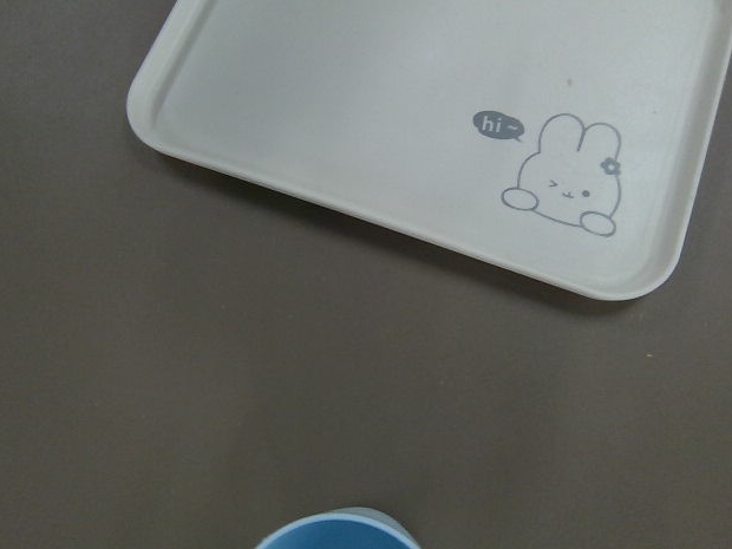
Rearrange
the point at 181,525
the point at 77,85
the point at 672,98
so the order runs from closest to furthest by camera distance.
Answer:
the point at 181,525 < the point at 672,98 < the point at 77,85

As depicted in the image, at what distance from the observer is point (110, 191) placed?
1.016 ft

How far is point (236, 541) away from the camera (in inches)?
10.14

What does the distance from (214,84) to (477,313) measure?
0.664 feet

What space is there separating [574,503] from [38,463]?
0.261m

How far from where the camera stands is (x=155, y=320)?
288mm

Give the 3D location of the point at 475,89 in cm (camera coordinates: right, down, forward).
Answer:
(6.2, -10.5, 31.0)

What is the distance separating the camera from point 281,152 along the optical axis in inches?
12.09

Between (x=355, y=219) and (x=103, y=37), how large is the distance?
0.663ft

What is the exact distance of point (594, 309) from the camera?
0.902ft

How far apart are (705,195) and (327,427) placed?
229mm

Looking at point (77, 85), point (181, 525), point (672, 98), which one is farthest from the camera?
point (77, 85)

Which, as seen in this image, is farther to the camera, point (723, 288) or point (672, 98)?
point (672, 98)

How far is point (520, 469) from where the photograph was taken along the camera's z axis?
10.15 inches

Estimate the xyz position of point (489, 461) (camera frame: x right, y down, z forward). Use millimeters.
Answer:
(58, 88, 260)

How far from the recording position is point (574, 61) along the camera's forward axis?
1.016 ft

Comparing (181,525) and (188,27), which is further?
(188,27)

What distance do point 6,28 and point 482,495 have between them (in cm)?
39.6

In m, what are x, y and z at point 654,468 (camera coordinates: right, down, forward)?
(0.134, 0.090, 0.254)

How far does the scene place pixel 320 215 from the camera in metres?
0.297

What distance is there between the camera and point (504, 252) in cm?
28.3

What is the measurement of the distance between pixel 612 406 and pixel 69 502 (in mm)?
268

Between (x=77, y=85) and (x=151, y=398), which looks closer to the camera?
(x=151, y=398)
